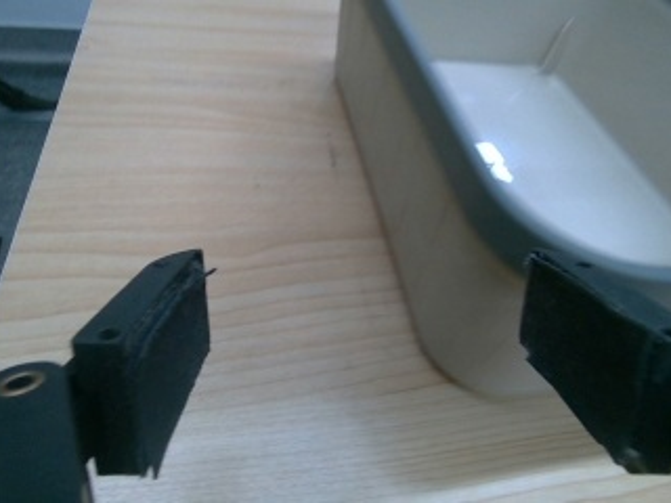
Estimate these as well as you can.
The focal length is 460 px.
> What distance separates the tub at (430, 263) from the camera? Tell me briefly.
Measured from the camera, the tub at (430, 263) is 16.2 centimetres away.
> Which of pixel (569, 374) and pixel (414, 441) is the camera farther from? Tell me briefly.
Of pixel (569, 374) and pixel (414, 441), the more distant from the viewpoint is pixel (414, 441).
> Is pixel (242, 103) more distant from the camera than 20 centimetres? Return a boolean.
True
